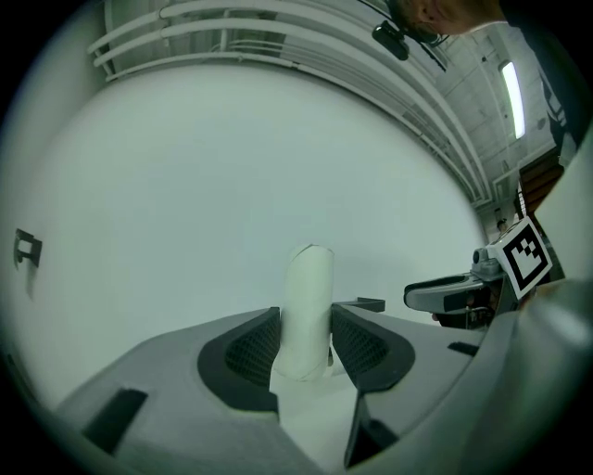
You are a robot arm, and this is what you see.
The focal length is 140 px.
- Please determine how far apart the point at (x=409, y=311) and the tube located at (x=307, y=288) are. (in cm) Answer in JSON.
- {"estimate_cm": 50.2}
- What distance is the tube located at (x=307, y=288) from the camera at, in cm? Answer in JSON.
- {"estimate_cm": 10.7}
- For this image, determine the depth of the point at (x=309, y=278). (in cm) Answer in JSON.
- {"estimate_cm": 10.9}
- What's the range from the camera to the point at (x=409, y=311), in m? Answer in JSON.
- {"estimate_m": 0.375}
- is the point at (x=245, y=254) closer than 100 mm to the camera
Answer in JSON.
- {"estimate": false}
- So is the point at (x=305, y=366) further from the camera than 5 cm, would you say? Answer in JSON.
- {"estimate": true}
